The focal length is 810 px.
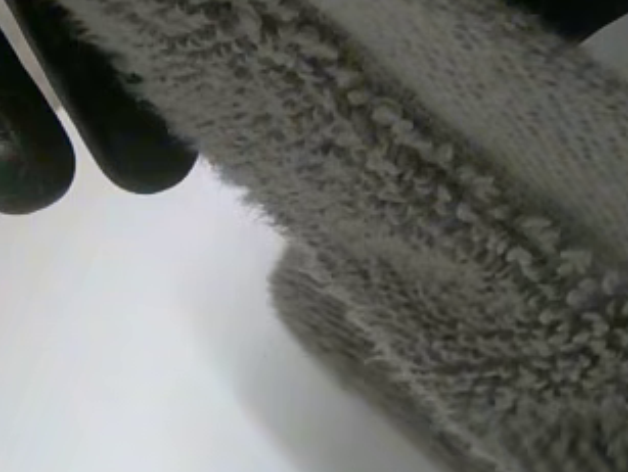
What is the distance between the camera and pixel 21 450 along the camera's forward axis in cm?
36.6

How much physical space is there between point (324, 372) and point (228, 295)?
0.071 metres

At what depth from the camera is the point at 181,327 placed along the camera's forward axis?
1.068 feet

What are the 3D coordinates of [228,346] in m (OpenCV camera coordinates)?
(-0.032, 0.041, 0.299)

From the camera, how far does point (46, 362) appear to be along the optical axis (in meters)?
0.394

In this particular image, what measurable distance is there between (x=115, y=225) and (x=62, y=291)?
0.046 meters

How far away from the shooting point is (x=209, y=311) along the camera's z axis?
1.043 feet

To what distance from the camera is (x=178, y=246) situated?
1.178 ft

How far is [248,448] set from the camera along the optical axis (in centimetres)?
26.5

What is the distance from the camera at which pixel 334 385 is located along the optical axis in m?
0.253

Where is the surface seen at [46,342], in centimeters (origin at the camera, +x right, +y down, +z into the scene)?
(-13.8, 5.5, 40.5)

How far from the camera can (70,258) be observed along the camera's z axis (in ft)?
1.423

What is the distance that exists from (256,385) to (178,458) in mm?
41

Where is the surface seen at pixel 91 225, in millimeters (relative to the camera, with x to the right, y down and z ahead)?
(-124, -6, 437)

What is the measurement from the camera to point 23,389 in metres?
0.396

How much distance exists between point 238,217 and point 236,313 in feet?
0.161
